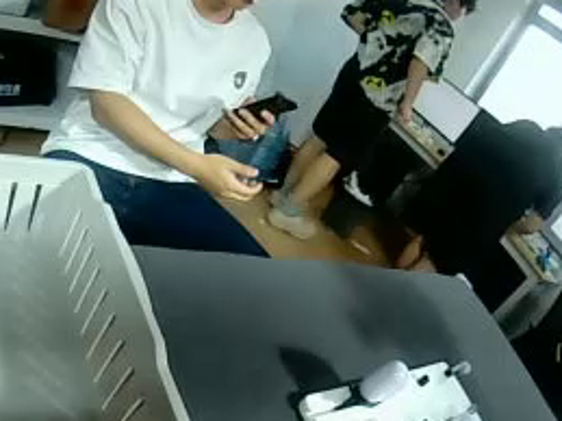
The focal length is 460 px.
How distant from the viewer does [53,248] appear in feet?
1.089

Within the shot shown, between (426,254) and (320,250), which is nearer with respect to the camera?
(426,254)

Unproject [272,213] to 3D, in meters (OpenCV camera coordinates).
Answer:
(-0.045, 0.017, 2.395)

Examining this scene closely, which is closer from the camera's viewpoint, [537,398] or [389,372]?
[389,372]

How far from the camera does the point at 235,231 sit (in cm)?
106.6

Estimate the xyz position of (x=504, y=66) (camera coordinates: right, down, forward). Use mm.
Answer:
(1790, -1188, 3176)

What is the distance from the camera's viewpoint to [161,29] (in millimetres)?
899

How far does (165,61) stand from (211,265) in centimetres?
63.1

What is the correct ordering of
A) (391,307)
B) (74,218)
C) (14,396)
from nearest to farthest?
(14,396) < (74,218) < (391,307)

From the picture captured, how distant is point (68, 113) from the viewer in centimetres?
101.9

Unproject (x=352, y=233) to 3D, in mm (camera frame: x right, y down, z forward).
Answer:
(440, 128, 2790)

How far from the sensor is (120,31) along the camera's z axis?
864 millimetres

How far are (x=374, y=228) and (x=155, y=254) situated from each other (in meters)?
2.874

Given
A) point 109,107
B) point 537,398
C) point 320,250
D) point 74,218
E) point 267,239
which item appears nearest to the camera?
point 74,218

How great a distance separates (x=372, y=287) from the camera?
0.631 metres

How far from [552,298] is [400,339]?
88.32 inches

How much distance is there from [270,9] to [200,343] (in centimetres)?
248.4

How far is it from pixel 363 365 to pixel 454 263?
149.6 cm

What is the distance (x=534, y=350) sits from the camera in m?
1.684

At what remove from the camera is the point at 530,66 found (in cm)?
303.1

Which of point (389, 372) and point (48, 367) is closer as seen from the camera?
point (48, 367)

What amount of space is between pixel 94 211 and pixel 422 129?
2.873 metres

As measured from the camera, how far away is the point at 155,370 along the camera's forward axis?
22.5 centimetres
